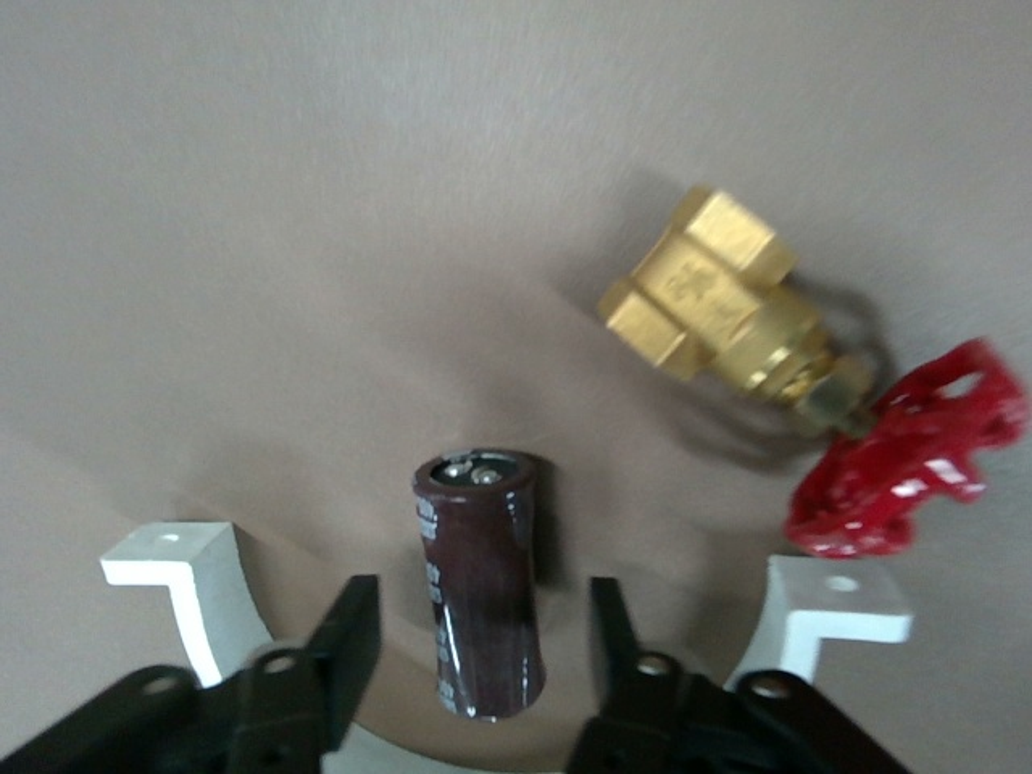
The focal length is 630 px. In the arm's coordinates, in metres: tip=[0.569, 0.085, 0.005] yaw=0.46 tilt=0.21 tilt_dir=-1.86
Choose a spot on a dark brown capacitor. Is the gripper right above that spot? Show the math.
Dark brown capacitor: at (474, 495)
Where the gripper would land: (481, 630)
Gap right in the picture ≈ 0.004 m
Gap up in the picture ≈ 0.046 m
Picture right, in the arm's axes = (cos(yaw), sin(yaw)) = (cos(0.46), sin(0.46)) = (0.896, 0.444)
Picture up, in the arm's axes = (-sin(yaw), cos(yaw)) = (-0.444, 0.896)
Move = gap right × picture right + gap up × picture up = 0.004 × (0.896, 0.444) + 0.046 × (-0.444, 0.896) = (-0.017, 0.043) m
New position = tip + move = (0.569, 0.085) + (-0.017, 0.043) = (0.552, 0.128) m
Length of the move = √((-0.017)² + 0.043²) = 0.046 m
Lined up (within 0.02 m)? 0.046 ≥ 0.02, so no
